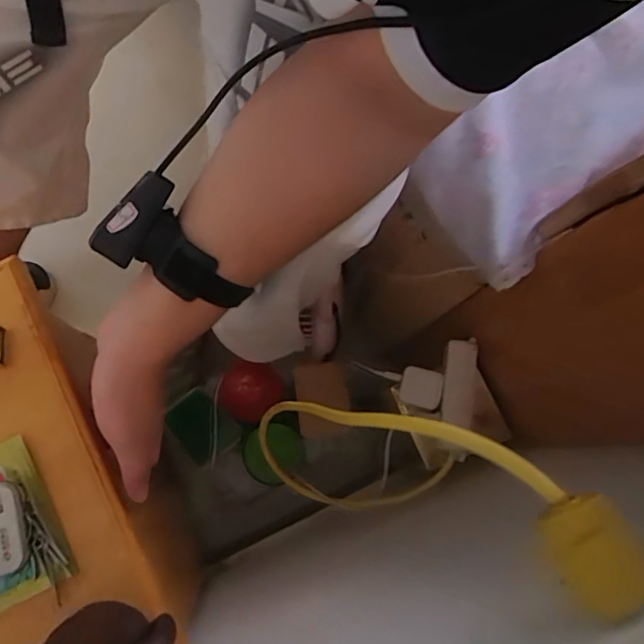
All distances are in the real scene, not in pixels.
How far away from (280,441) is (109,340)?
37.5cm

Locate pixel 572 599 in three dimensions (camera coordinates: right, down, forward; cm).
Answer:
(11.1, 12.6, 27.0)

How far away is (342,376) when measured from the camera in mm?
807

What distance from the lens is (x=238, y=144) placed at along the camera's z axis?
35.9 cm

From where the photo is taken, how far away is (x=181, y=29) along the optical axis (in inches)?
33.35

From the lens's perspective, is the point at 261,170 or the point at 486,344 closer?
the point at 261,170

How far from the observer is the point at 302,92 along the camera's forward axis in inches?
13.52

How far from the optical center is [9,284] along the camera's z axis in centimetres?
42.0

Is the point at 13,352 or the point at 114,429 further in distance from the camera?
the point at 13,352

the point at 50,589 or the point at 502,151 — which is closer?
the point at 50,589

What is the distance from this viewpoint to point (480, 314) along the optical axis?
625 mm

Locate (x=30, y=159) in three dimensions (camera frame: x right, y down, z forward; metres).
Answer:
(-0.337, -0.189, 0.585)

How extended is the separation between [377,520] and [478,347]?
0.699 ft

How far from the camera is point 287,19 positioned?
41.4cm

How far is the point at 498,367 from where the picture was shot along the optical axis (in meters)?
0.595

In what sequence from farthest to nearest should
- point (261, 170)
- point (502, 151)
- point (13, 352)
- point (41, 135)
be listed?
point (41, 135) → point (502, 151) → point (13, 352) → point (261, 170)

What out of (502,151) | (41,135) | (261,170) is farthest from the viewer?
(41,135)

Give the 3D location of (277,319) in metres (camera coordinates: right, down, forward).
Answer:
(-0.045, -0.001, 0.520)

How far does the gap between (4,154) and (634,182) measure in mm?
582

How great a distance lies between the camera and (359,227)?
17.52 inches

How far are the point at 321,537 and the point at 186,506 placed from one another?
11.14 inches

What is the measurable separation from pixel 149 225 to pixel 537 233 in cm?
29.8

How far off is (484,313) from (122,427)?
41.0cm
